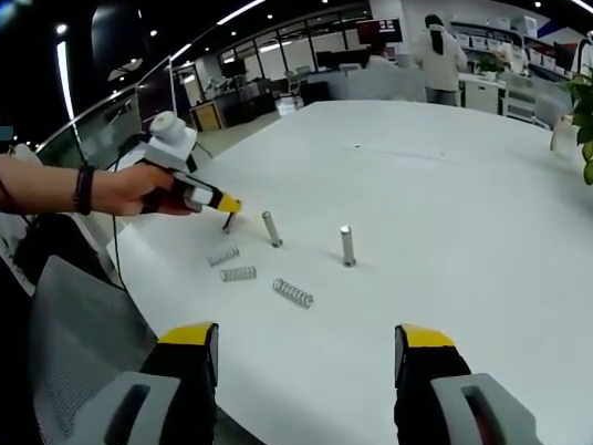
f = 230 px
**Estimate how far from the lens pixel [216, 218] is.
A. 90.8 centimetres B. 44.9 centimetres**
B. 44.9 centimetres

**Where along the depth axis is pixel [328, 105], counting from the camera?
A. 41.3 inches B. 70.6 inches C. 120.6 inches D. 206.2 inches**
A. 41.3 inches

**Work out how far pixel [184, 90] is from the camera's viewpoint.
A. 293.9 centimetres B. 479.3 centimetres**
B. 479.3 centimetres

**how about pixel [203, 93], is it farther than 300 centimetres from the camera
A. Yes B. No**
A. Yes

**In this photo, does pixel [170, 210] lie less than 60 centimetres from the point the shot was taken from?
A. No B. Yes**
B. Yes

